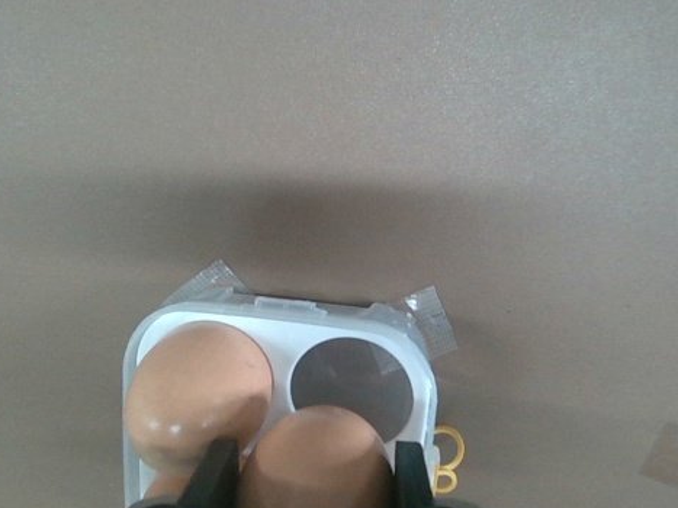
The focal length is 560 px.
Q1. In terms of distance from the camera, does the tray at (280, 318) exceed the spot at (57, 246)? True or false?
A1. false

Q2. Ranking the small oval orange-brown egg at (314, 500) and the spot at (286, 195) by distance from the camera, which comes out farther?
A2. the spot at (286, 195)

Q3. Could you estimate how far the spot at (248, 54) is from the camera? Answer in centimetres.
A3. 19.8 centimetres

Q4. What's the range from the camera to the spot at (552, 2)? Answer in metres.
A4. 0.182 metres

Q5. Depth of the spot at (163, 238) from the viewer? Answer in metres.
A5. 0.214 metres

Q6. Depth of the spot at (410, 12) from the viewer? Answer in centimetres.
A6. 18.8 centimetres

